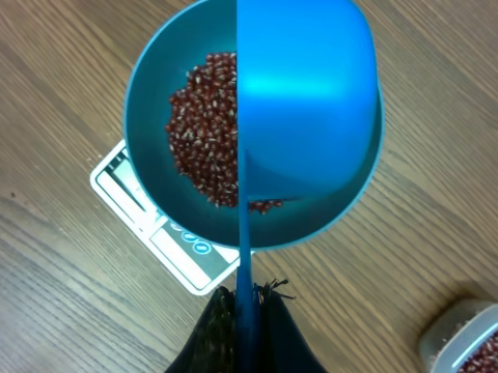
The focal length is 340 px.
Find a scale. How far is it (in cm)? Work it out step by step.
Location: (200, 262)
Edge pixels: (101, 162), (222, 280)
Span in the image = √((222 − 101)² + (280 − 162)²) = 169 px
Physical span ≈ 15.3 cm
Distance = focal length × physical span ÷ span in the image = 340 × 15.3 ÷ 169 = 30.8 cm
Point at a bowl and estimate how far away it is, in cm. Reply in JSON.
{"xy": [198, 32], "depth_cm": 23.6}
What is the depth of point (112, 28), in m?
0.315
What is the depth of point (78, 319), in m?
0.323
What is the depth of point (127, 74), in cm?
31.6
